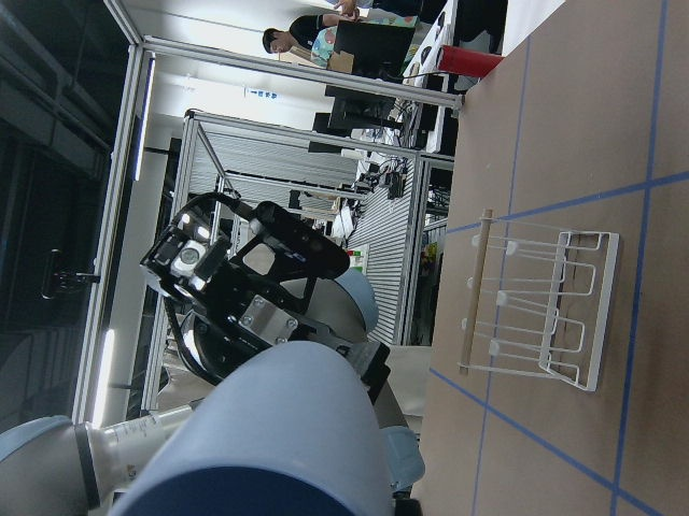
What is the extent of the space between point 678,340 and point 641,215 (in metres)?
0.17

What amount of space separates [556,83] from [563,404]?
0.58m

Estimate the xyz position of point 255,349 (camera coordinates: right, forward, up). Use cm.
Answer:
(-5.1, 28.6, -5.4)

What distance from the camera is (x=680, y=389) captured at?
1.830 ft

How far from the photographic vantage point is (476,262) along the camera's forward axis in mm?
742

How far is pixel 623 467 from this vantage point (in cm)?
62.9

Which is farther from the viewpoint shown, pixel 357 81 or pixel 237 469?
pixel 357 81

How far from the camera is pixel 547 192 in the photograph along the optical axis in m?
0.91

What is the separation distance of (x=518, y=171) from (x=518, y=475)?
592 mm

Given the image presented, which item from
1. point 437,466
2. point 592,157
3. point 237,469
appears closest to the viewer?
point 237,469

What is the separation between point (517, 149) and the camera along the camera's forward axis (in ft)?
3.47

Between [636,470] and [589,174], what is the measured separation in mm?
432

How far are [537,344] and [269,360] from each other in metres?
0.80

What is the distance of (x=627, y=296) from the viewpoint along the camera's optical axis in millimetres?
664

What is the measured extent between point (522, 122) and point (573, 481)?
27.26 inches

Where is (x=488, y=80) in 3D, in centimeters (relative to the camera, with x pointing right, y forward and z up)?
(36.8, 127.5, 45.3)

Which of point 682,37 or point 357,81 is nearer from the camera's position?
point 682,37

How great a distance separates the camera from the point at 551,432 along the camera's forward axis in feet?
2.62

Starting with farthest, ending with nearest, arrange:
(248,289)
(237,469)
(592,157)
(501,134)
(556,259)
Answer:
(501,134), (556,259), (592,157), (248,289), (237,469)

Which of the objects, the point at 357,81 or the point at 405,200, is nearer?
the point at 357,81

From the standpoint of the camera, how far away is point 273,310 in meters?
0.28

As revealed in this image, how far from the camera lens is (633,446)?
619 millimetres

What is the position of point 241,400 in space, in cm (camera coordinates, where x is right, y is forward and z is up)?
(-2.9, 13.9, -4.0)
